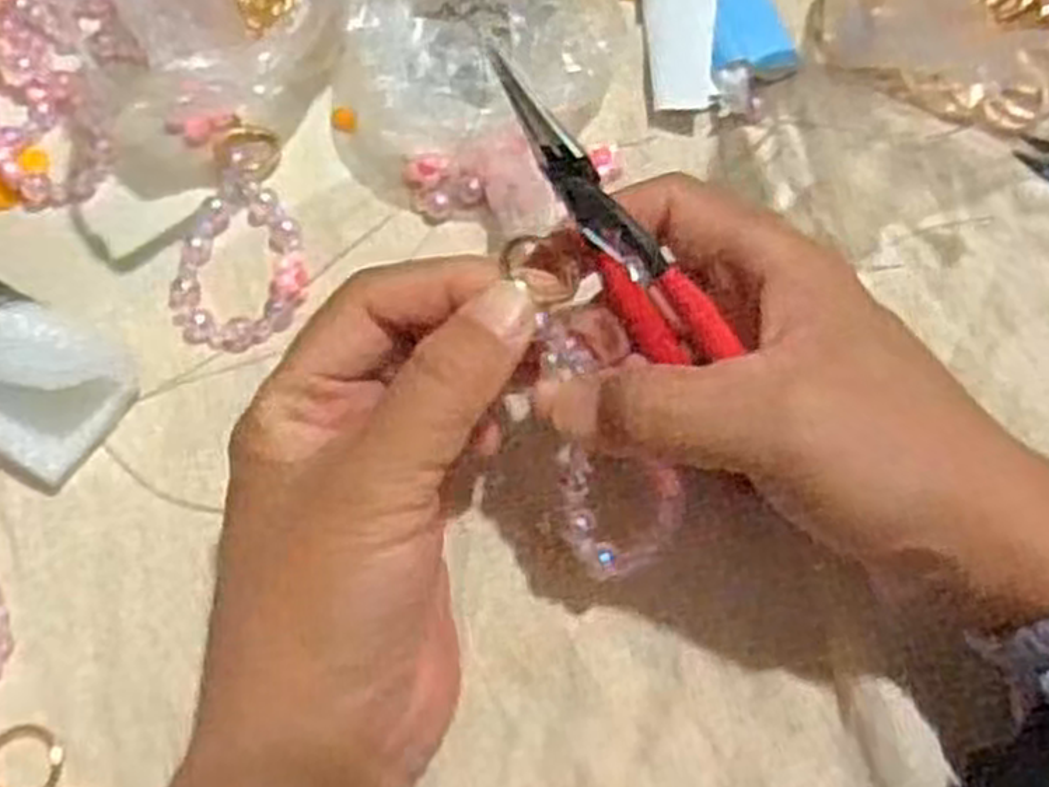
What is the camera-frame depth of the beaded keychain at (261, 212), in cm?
37.2
